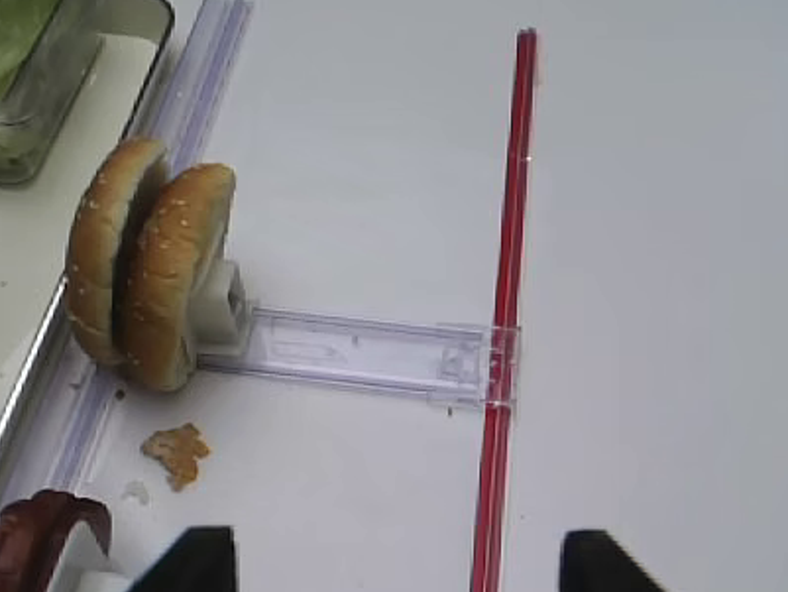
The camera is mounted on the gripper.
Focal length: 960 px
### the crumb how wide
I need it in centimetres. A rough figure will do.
Best guess: 2 cm.

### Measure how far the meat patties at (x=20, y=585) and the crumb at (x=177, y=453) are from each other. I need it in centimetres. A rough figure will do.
It comes to 10 cm.

